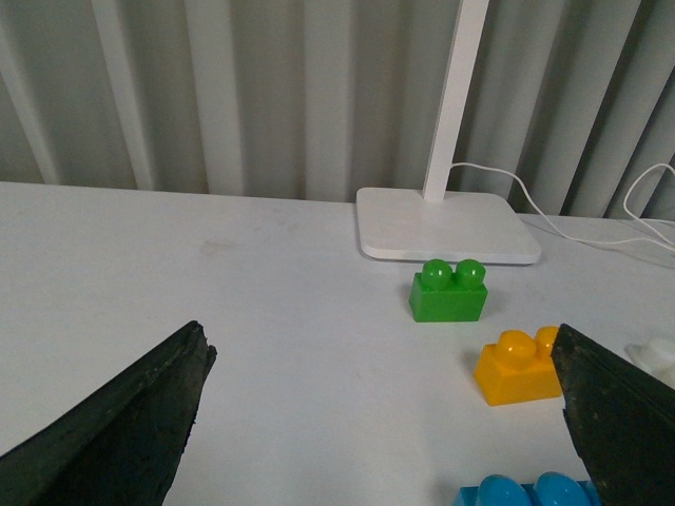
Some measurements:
lens-to-lamp stand @ (448, 224) distance	54 centimetres
the green brick @ (450, 294) depth	39 centimetres
the yellow block @ (517, 369) depth value	31 centimetres
